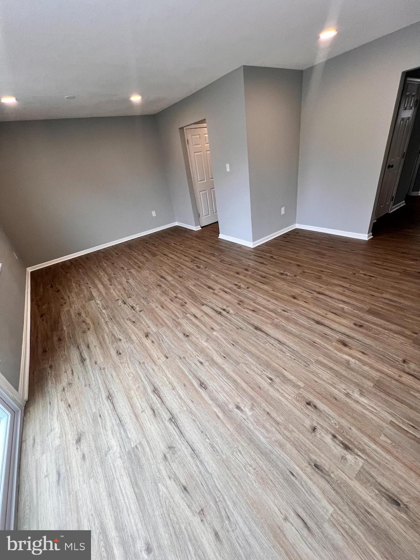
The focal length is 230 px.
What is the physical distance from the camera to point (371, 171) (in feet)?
10.5

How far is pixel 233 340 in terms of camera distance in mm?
2117

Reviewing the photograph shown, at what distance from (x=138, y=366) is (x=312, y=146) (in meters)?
4.11

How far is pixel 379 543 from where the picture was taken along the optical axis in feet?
3.18

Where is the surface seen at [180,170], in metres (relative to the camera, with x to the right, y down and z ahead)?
(-0.64, -2.36, 4.92)

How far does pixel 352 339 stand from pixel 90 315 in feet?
9.18

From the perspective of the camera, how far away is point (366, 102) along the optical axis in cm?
298

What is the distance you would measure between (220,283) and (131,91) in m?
2.84

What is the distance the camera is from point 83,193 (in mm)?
4473

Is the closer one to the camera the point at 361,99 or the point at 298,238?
the point at 361,99

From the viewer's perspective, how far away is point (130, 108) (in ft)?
13.0

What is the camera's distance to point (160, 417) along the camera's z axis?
1.57 metres

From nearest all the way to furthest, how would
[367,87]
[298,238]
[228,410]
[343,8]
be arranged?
[228,410], [343,8], [367,87], [298,238]

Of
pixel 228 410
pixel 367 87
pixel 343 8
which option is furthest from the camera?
pixel 367 87

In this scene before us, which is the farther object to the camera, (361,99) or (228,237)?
(228,237)

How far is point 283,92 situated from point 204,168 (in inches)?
81.8

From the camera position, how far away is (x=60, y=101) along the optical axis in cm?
301

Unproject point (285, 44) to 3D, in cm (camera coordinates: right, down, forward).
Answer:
(78, -244, 236)

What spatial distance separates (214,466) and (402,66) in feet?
14.0

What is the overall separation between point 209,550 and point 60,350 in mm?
2045

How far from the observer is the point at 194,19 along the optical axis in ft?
5.45

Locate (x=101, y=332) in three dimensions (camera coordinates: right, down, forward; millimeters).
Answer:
(-1167, 567, 2459)

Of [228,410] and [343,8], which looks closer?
[228,410]
